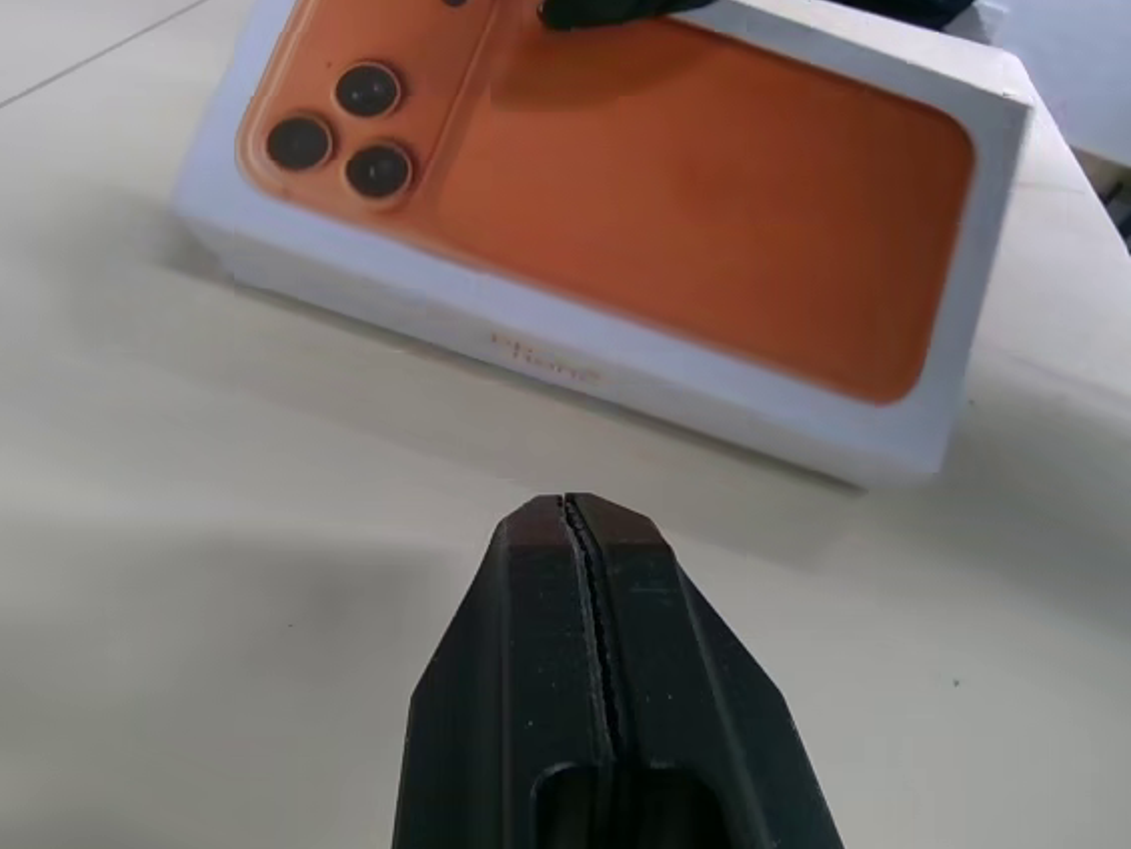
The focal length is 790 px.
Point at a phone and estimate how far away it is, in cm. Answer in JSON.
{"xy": [715, 189], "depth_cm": 17.6}
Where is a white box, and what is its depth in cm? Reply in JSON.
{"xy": [327, 263], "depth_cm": 17.2}
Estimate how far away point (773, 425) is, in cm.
17.3
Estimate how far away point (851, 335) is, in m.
0.174
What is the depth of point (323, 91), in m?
0.177
